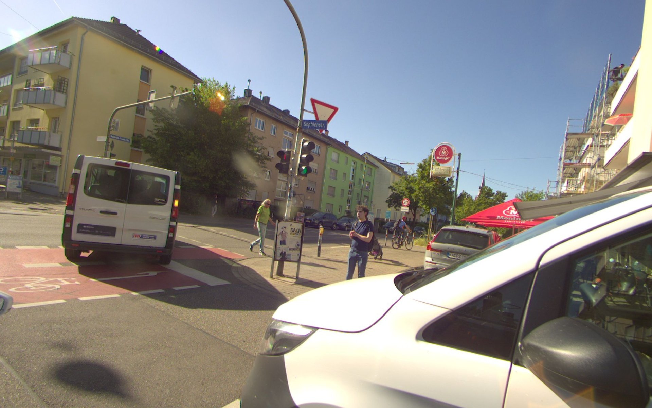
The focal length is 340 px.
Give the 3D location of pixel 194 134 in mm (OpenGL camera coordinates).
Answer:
(-10151, 5757, -25495)

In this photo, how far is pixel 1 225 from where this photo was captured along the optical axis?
28.8ft

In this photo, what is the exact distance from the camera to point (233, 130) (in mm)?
24229

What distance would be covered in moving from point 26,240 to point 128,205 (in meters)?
3.43

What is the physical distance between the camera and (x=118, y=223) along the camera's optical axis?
19.8 ft

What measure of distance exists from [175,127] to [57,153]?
8.05 m

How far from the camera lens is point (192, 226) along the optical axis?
16997 millimetres

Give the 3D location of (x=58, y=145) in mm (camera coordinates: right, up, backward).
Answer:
(-19177, 4644, -23938)

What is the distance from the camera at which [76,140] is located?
80.3ft

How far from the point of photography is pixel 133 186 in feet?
20.2

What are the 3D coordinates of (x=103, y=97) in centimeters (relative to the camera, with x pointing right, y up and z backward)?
(-1716, 855, -2571)

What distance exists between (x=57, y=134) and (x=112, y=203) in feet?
85.3

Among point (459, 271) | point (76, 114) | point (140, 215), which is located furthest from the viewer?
point (76, 114)

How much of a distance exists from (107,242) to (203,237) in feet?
22.0

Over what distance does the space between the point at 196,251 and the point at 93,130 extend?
2228 centimetres

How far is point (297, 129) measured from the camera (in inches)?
304

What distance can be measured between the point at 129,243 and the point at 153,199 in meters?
0.88

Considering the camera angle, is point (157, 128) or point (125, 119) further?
point (157, 128)

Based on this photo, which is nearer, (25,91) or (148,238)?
(148,238)

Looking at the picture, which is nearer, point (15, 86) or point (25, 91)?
point (25, 91)

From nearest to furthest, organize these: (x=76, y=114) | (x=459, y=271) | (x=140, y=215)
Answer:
(x=459, y=271) < (x=140, y=215) < (x=76, y=114)

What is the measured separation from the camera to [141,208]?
6.22 m

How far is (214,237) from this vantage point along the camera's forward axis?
13.2 metres
